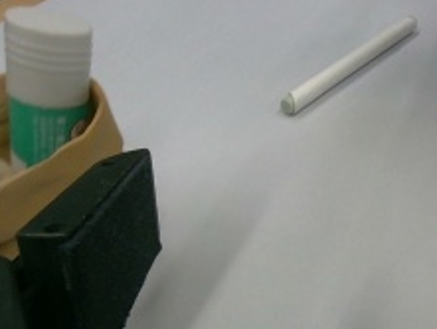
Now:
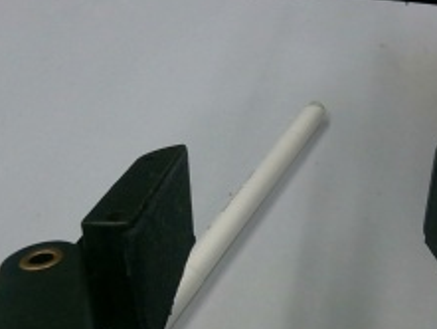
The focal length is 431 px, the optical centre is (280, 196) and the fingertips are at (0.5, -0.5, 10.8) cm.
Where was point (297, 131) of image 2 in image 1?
[394, 31]
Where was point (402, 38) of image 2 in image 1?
out of view
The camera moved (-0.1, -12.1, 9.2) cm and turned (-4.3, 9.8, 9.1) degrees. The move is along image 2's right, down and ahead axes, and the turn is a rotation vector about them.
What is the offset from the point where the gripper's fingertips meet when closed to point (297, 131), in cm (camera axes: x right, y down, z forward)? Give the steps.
In image 1: (394, 31)
Lens distortion: small
With the camera's turn undone = (394, 31) rotated by (4.3, -9.8, -9.1) degrees = (291, -13)
Shift in y = -13 - 131 = -144 px
Pixels from centre = -13 - 196 = -209 px
Depth = (focal length * move down - pixels from centre * move ahead) / shift = (431 * (-12.1) - (-209) * 9.2) / (-144) = (-5215.1 - (-1922.8)) / (-144) = -3292.3 / (-144) = 22.9 cm
Right of the camera = (x - centre x) * depth / focal length = (297 - 280) * 22.9 / 431 = 0.9 cm
Down from the camera = (y - centre y) * depth / focal length = (131 - 196) * 22.9 / 431 = -3.5 cm
Offset = (right, down, depth) - fingertips = (0.9, -3.5, 22.9) - (0.5, -0.5, 10.8) = (0.4, -3.0, 12.1) cm
Between the fingers? no
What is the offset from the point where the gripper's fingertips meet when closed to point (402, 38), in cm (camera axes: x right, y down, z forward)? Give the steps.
In image 1: out of view, so can't triangulate
Depth by eye: about 29.5 cm
Right of the camera = (x - centre x) * depth / focal length = (402 - 280) * 29.5 / 431 = 8.4 cm
Down from the camera = (y - centre y) * depth / focal length = (38 - 196) * 29.5 / 431 = -10.8 cm
Offset = (right, down, depth) - fingertips = (8.4, -10.8, 29.5) - (0.5, -0.5, 10.8) = (7.9, -10.3, 18.7) cm
Between the fingers? no
